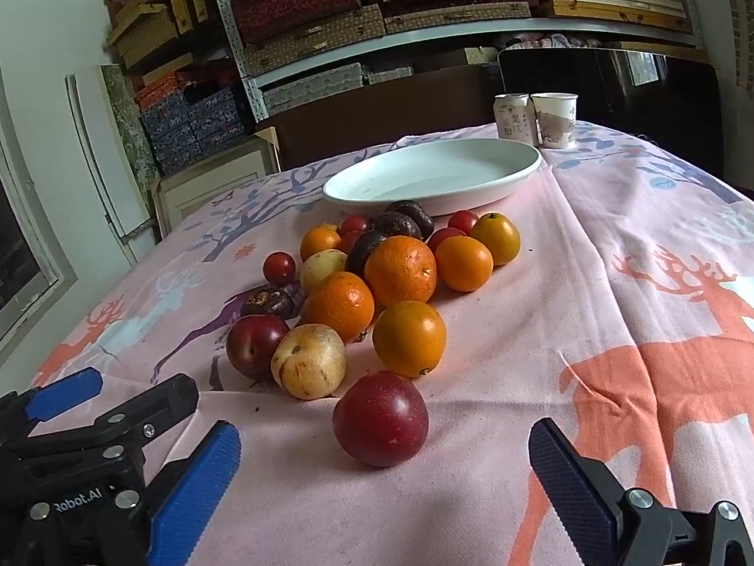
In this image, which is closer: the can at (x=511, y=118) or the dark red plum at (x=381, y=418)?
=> The dark red plum.
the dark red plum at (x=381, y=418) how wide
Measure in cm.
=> About 3.8 cm.
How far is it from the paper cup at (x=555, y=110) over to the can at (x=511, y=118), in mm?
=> About 70 mm.
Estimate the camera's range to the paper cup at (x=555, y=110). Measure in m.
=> About 0.422 m.
